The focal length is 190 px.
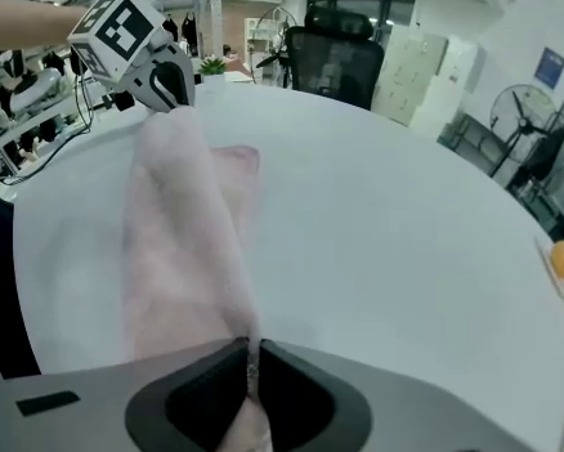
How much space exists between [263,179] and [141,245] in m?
0.124

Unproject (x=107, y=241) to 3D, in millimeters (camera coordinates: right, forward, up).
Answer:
(-146, 125, -10)

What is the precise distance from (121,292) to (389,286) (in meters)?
0.197

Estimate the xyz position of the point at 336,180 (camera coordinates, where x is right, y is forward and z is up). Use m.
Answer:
(0.058, 0.205, 0.048)

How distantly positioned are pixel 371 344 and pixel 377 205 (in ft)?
0.432

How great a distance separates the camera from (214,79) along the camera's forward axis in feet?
1.329

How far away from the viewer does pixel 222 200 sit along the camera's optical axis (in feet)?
0.504

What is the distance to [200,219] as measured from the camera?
0.143 metres

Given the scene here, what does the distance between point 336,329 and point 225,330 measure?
0.072 metres

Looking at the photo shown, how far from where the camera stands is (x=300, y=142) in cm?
26.0

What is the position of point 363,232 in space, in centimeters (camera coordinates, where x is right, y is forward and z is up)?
(6.9, 16.1, -0.5)

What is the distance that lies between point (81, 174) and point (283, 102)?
1.317 feet

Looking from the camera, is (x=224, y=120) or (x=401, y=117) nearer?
(x=224, y=120)

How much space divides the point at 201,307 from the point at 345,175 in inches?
7.66

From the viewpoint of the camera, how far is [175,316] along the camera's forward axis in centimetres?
11.4

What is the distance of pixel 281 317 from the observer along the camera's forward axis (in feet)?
0.352

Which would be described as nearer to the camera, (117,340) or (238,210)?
(117,340)

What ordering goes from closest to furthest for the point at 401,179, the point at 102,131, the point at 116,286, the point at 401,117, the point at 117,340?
the point at 117,340 < the point at 116,286 < the point at 401,179 < the point at 102,131 < the point at 401,117

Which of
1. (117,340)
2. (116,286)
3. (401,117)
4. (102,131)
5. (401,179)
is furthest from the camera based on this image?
(401,117)

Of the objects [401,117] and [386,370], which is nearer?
[386,370]

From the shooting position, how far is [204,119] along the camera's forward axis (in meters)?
0.302

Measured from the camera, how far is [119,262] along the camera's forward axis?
11.6 cm

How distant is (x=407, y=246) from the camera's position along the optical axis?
15.9cm
